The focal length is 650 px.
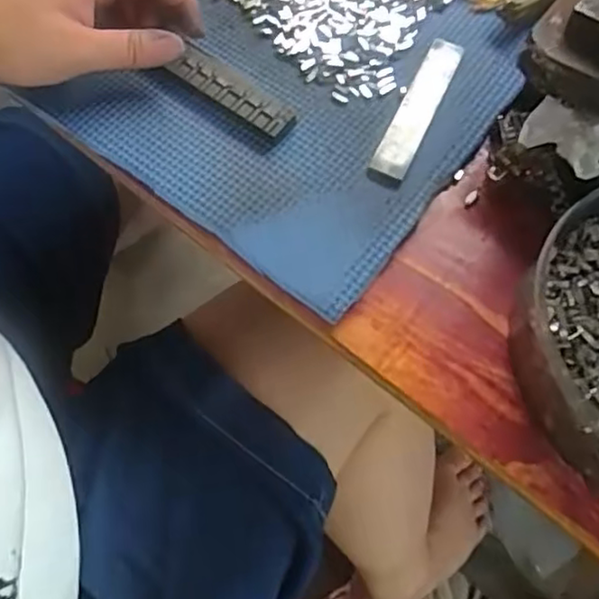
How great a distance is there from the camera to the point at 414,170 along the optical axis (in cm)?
32.4

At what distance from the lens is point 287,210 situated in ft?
1.043

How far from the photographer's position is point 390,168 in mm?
322

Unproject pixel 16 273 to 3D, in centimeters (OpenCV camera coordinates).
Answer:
(-22.4, -2.1, 50.5)

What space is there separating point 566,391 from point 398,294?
85mm

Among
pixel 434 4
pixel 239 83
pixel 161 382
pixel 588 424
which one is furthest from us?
pixel 161 382

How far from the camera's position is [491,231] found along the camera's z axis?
0.327 meters

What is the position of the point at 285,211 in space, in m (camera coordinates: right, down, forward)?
(-0.007, -0.044, 0.317)

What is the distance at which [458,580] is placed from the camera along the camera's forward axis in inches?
37.69

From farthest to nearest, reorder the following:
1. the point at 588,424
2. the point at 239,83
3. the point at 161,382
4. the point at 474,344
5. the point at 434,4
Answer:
the point at 161,382 > the point at 434,4 > the point at 239,83 > the point at 474,344 > the point at 588,424

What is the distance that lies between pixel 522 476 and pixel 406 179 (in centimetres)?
14.1

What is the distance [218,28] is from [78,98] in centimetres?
9.3

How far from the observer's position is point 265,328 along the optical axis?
0.432 metres

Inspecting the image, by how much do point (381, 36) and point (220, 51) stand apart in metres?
0.093

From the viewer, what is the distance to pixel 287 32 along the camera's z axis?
35.9cm

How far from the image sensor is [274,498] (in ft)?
1.312

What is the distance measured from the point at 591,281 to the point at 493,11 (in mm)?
184

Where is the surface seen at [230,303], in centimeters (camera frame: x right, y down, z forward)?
(-4.9, 0.1, 45.8)

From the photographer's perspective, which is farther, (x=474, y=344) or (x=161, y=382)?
(x=161, y=382)

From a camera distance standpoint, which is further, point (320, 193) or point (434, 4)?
point (434, 4)

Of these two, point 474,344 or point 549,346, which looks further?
point 474,344

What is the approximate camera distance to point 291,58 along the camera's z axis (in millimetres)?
352

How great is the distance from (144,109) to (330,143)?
0.103 meters
